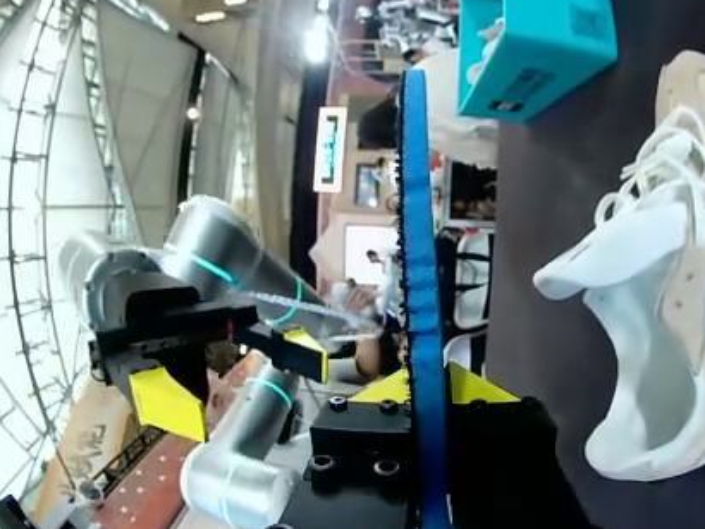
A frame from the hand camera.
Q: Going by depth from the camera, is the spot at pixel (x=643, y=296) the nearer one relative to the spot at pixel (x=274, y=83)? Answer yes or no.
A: Yes.
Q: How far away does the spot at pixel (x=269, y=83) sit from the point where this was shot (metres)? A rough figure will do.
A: Somewhere near 6.3 m.
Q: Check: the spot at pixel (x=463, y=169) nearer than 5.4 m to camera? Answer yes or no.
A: Yes.
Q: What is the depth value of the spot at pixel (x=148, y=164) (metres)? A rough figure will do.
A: About 5.3 m.
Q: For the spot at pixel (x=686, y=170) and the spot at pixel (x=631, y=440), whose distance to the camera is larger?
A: The farther one is the spot at pixel (x=631, y=440).
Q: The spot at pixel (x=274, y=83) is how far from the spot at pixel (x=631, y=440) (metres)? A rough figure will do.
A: 7.3 m
